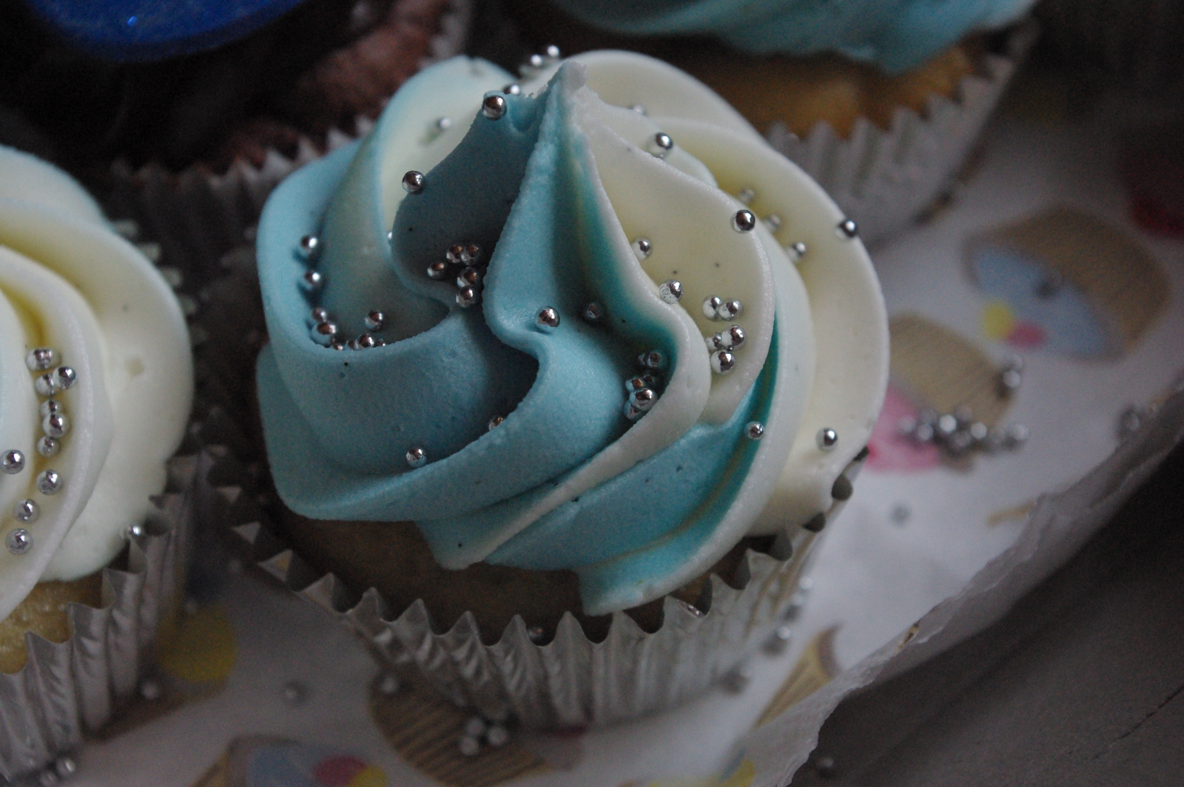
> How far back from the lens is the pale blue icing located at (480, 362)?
Looks like 19.0 centimeters.
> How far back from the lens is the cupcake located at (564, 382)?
Looks like 18.6 centimeters.
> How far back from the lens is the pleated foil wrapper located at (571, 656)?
Looks like 20.4 centimeters.
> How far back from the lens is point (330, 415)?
Looks like 19.5 centimeters.
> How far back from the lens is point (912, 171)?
Looks like 25.8 centimeters.
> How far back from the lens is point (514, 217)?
Looks like 18.8 centimeters.
